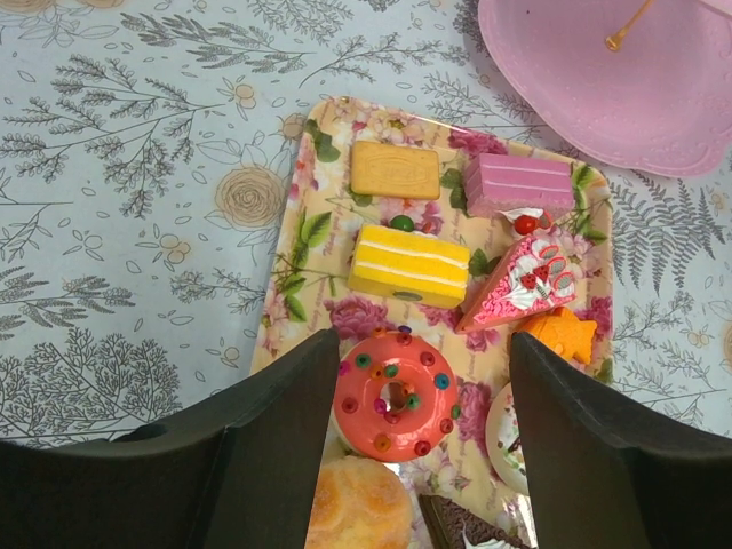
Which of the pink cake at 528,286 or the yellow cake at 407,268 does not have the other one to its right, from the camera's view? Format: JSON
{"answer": "the pink cake"}
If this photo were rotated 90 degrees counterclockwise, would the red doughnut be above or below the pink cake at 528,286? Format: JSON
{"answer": "below"}
